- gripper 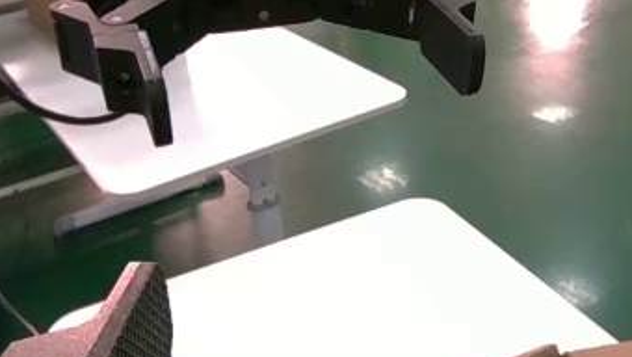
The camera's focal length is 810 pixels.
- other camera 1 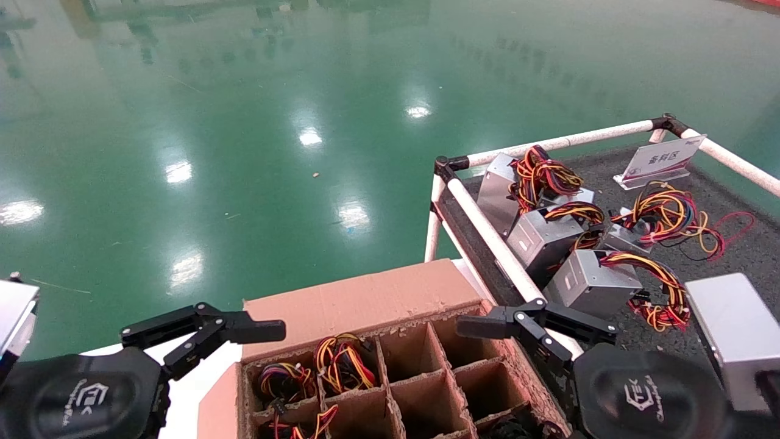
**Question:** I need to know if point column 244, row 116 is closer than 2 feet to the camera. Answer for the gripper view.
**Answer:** nope

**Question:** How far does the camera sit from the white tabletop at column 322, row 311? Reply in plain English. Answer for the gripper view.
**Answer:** 3 feet.

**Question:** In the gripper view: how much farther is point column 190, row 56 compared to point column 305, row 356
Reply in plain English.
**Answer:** Looks like 3 feet.

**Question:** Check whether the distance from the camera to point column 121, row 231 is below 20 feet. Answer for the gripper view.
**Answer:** yep

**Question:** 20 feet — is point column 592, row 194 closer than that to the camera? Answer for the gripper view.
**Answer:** yep

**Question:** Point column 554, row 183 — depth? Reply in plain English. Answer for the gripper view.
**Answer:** Close to 8 feet.

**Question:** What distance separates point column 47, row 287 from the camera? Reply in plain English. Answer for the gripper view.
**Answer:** It's 7 feet away.

